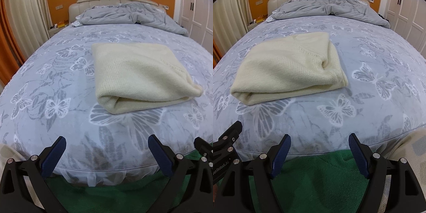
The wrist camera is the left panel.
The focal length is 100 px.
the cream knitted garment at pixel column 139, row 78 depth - 16 cm
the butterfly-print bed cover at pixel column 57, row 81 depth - 26 cm
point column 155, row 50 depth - 24 cm
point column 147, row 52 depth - 21 cm
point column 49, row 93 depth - 24 cm
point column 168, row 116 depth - 18 cm
